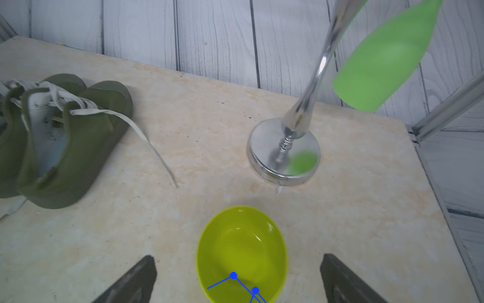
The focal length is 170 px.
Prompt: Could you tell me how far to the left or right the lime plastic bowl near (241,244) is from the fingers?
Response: 0.1 cm right

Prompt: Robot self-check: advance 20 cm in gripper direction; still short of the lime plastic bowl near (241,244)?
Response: no

